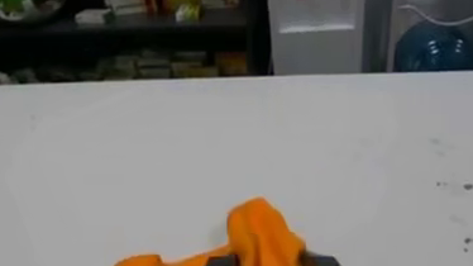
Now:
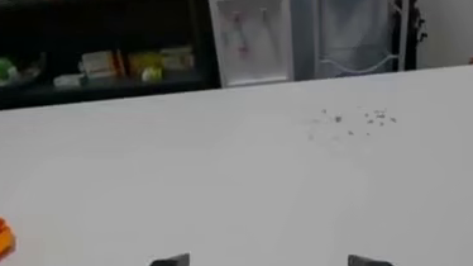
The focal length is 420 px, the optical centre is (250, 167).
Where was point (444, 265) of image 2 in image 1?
out of view
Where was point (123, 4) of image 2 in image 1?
out of view
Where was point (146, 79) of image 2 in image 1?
[180, 19]
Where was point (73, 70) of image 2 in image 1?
[98, 4]
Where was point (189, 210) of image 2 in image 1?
out of view
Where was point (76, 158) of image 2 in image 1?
out of view
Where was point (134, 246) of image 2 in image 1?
out of view
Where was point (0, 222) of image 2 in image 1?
out of view
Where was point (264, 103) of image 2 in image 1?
[352, 122]
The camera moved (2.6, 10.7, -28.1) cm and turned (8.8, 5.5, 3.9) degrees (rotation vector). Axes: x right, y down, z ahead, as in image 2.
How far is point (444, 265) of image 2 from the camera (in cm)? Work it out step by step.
In image 1: out of view, so can't triangulate
Depth by eye ~ 31.6 cm
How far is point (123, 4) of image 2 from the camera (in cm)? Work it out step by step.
In image 1: out of view, so can't triangulate
Depth by eye ~ 188.2 cm
